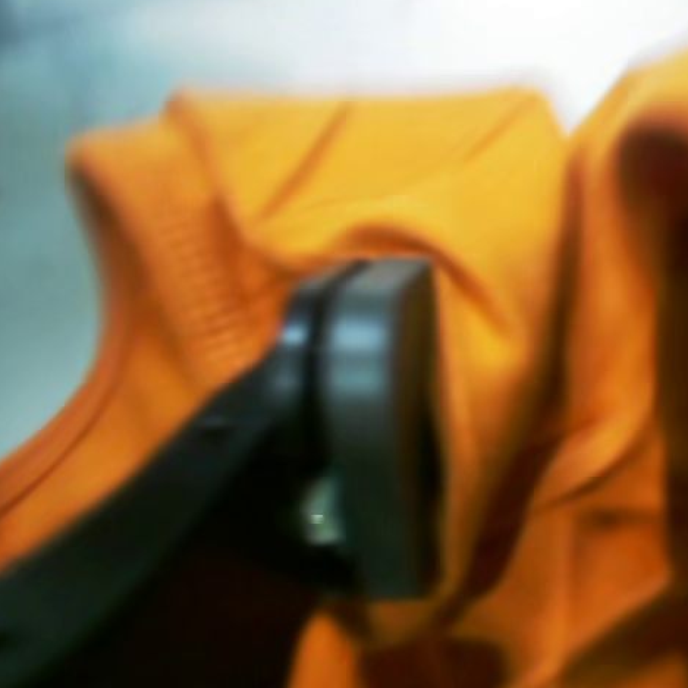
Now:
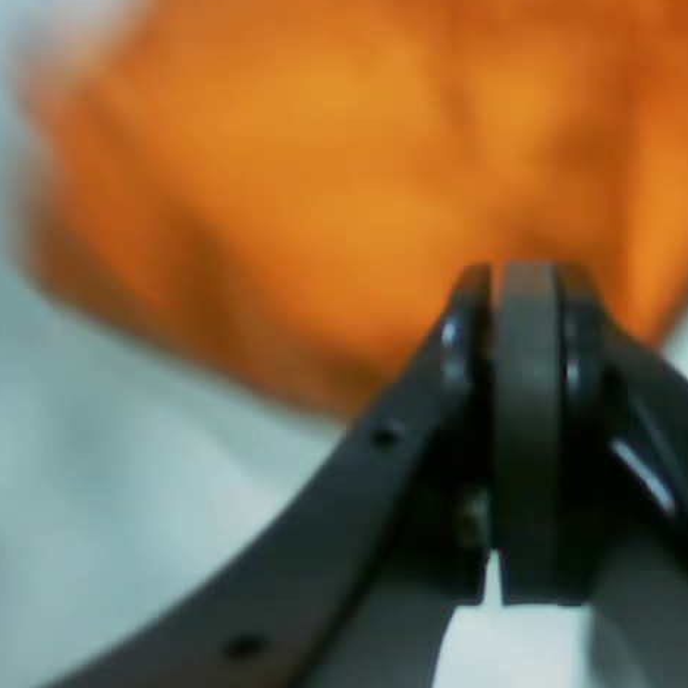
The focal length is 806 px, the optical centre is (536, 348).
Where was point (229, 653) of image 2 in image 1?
on the gripper
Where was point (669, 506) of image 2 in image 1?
on the gripper
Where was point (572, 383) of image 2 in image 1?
on the gripper
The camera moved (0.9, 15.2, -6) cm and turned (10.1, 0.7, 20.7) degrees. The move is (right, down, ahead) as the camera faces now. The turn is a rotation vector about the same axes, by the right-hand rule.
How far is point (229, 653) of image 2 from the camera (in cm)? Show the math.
Match in image 1: it moves with the camera, so can't triangulate
Estimated depth ≈ 5.7 cm
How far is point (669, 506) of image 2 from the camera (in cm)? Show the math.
Match in image 1: it moves with the camera, so can't triangulate
Estimated depth ≈ 7.8 cm
